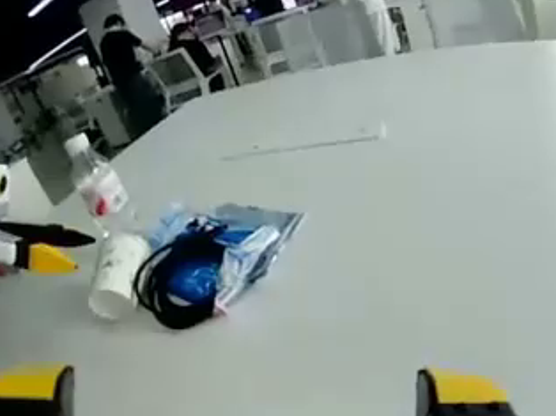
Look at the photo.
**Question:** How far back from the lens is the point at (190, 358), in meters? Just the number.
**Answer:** 0.304

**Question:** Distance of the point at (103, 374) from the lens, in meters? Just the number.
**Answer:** 0.307

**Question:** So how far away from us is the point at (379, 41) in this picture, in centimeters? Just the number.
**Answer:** 159.7

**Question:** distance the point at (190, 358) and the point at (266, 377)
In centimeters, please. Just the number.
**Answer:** 7.8

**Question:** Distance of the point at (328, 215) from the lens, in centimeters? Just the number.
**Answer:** 43.4

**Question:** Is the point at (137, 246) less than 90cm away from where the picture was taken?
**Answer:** Yes.

